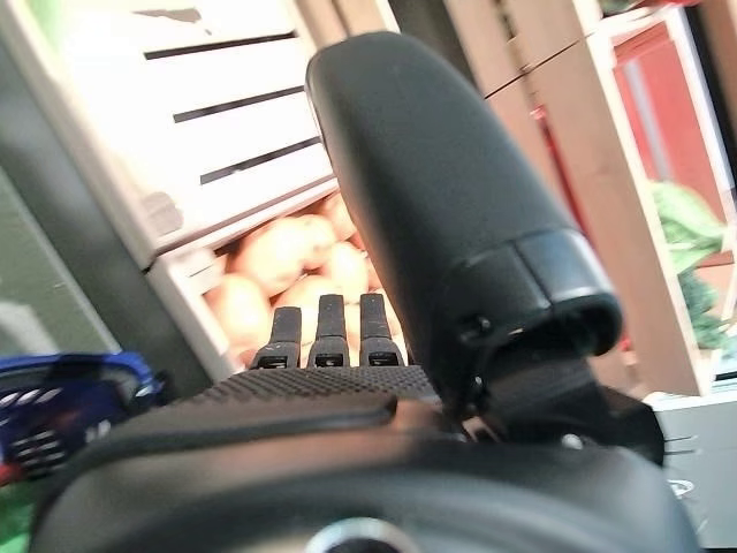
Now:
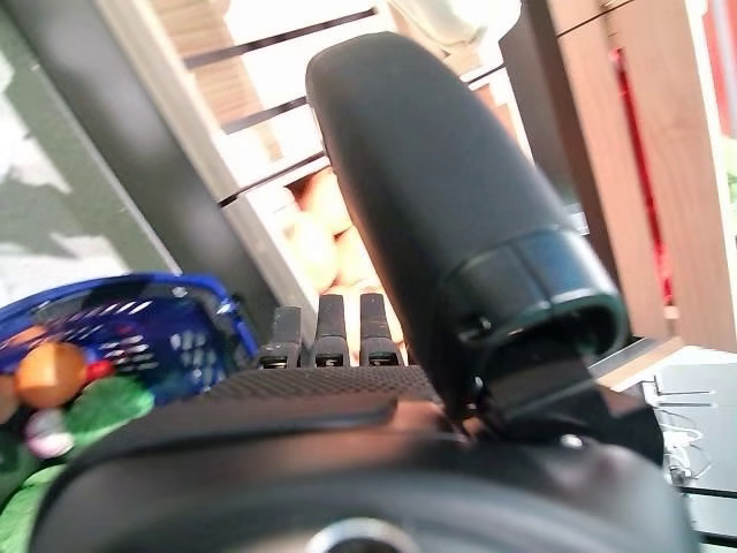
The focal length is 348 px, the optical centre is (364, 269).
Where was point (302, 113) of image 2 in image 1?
[242, 177]
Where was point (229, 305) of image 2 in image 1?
[152, 386]
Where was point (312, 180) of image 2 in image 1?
[243, 241]
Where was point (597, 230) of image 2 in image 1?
hidden
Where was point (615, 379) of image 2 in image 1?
hidden
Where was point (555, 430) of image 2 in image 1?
on the gripper
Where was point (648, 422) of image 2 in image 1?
on the gripper
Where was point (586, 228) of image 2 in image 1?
hidden
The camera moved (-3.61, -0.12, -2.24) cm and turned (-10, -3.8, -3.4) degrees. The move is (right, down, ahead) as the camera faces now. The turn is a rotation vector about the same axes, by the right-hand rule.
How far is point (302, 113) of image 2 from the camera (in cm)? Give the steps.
Match in image 1: (242, 177)
Lens distortion: small
Without the rotation = (242, 177) rotated by (10, 3.8, 3.4) degrees = (268, 104)
Disparity in x = 268 - 302 = -34 px
Pixels from centre = 268 - 364 = -96 px
Depth = (focal length × move right - pixels from centre × move ahead) / disparity = (348 × (-3.61) - (-96) × (-2.24)) / (-34) = (-1256.28 - 215.04) / (-34) = -1471.32 / (-34) = 43.3 cm
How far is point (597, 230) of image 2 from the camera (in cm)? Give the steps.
Match in image 1: hidden, so can't triangulate
Estimated depth ≈ 48.2 cm
